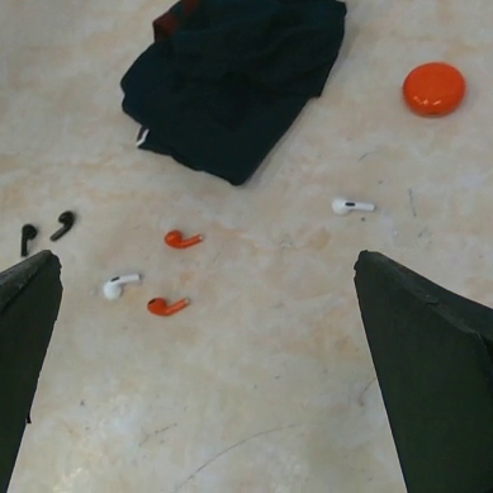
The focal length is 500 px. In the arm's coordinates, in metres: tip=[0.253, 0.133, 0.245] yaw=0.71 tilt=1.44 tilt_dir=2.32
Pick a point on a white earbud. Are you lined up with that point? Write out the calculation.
White earbud: at (113, 289)
Spot straight below the gripper: (311, 396)
Offset right in the picture: about -0.155 m
Offset up in the picture: about 0.090 m
Picture right, in the arm's axes = (cos(yaw), sin(yaw)) = (cos(0.71), sin(0.71)) = (0.758, 0.652)
Picture up, in the arm's axes = (-sin(yaw), cos(yaw)) = (-0.652, 0.758)
Move = offset right * picture right + offset up * picture up = -0.155 * (0.758, 0.652) + 0.090 * (-0.652, 0.758) = (-0.176, -0.033) m
Target = tip + move = (0.253, 0.133) + (-0.176, -0.033) = (0.077, 0.100) m
Length of the move = sqrt((-0.176)^2 + (-0.033)^2) = 0.179 m
Lined up (within 0.02 m)? 0.179 >= 0.02, so no
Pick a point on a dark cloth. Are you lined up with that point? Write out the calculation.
Dark cloth: at (242, 52)
Spot straight below the gripper: (311, 396)
Offset right in the picture: about -0.023 m
Offset up in the picture: about 0.261 m
Picture right, in the arm's axes = (cos(yaw), sin(yaw)) = (cos(0.71), sin(0.71)) = (0.758, 0.652)
Picture up, in the arm's axes = (-sin(yaw), cos(yaw)) = (-0.652, 0.758)
Move = offset right * picture right + offset up * picture up = -0.023 * (0.758, 0.652) + 0.261 * (-0.652, 0.758) = (-0.188, 0.183) m
Target = tip + move = (0.253, 0.133) + (-0.188, 0.183) = (0.065, 0.316) m
Length of the move = sqrt((-0.188)^2 + 0.183^2) = 0.262 m
Lined up (within 0.02 m)? 0.262 >= 0.02, so no
